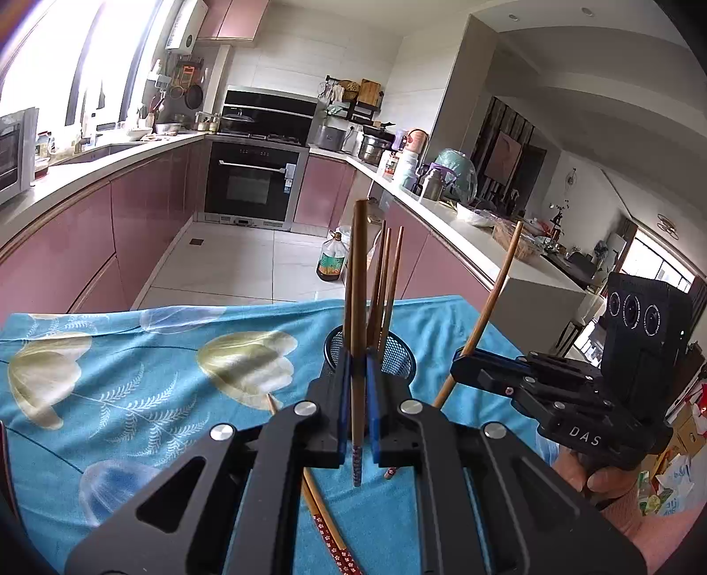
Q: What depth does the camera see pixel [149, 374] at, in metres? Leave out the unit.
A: 0.231
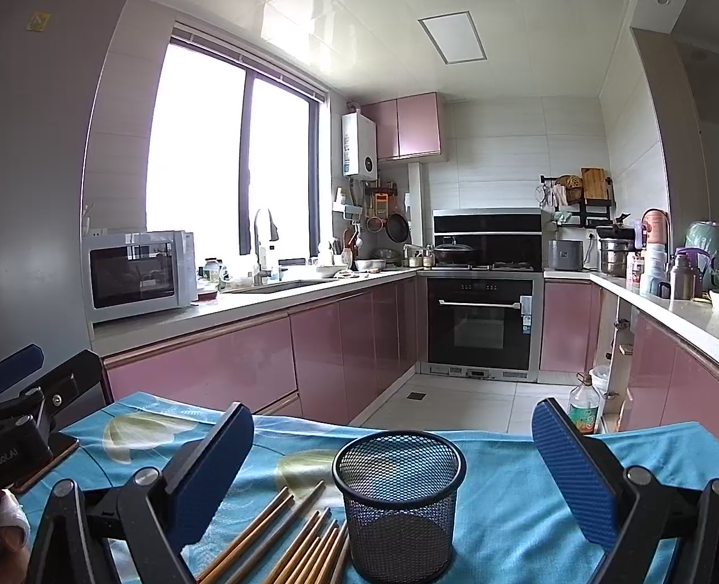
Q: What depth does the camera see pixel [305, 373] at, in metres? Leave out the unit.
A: 1.326
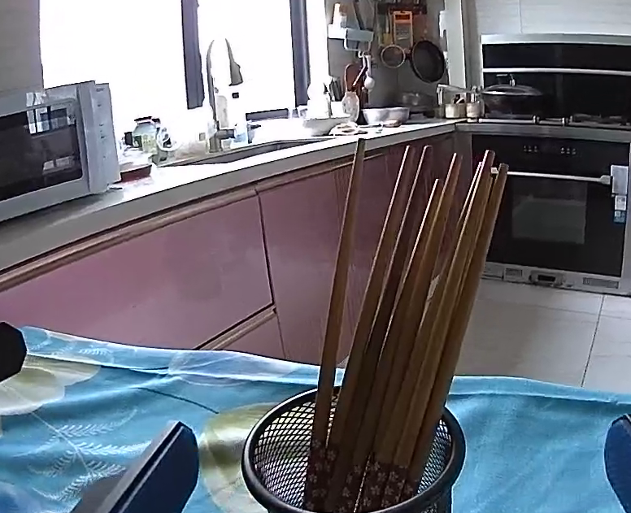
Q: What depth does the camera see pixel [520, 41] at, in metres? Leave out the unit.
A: 2.317
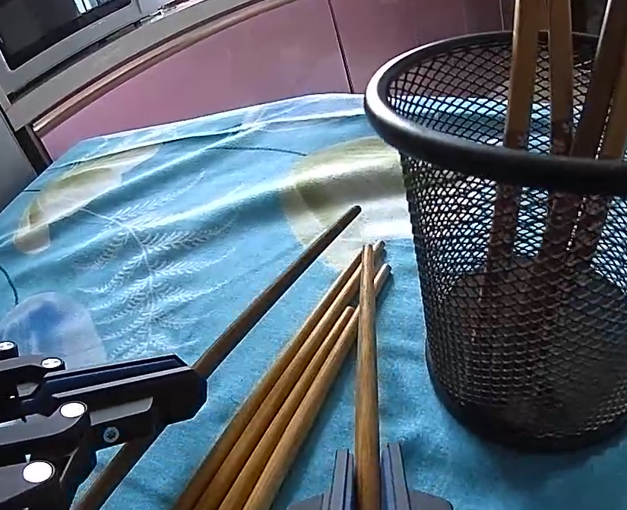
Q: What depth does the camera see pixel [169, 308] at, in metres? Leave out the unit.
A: 0.217
